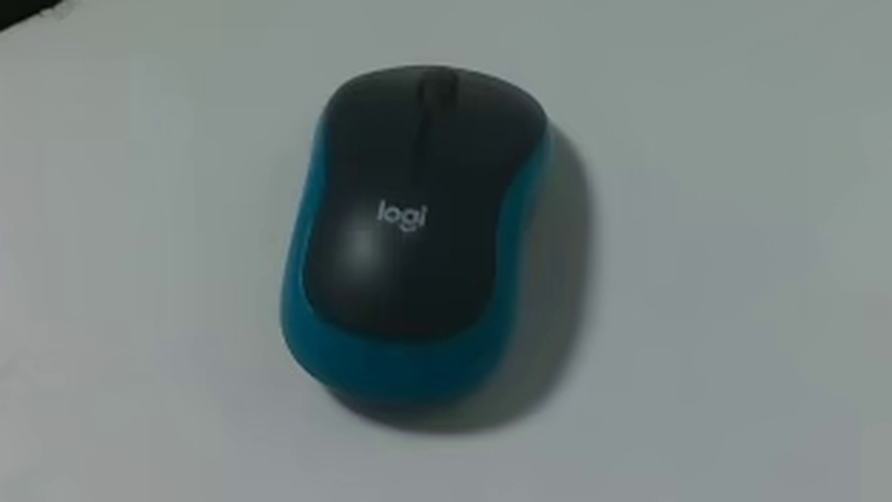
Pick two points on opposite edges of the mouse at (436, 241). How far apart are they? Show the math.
Real size ≈ 5.1 cm
Edge pixels: (300, 212), (520, 259)
Size in pixels = √((520 - 300)² + (259 - 212)²) = 225 px
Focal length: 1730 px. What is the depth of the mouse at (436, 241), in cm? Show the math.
Depth = focal length × real size / size in pixels = 1730 × 5.1 / 225 = 39.2 cm
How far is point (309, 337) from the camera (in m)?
0.392
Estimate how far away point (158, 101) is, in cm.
46.2
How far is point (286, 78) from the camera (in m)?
0.467
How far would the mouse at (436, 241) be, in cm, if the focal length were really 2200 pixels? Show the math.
Depth = focal length × real size / size in pixels = 2200 × 5.1 / 225 = 49.9 cm
